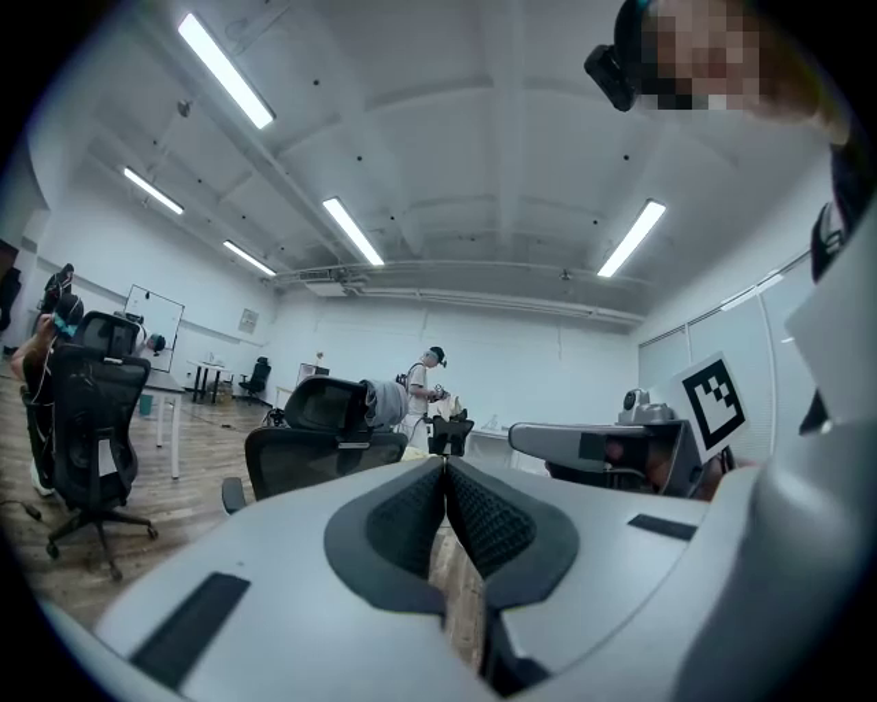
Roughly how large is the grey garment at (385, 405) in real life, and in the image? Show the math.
Physical size ≈ 13.3 cm
Edge pixels: (385, 381), (385, 429)
Size in the image = 429 - 381 = 48 px
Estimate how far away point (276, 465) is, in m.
0.444
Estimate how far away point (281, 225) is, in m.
3.049
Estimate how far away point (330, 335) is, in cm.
450.6
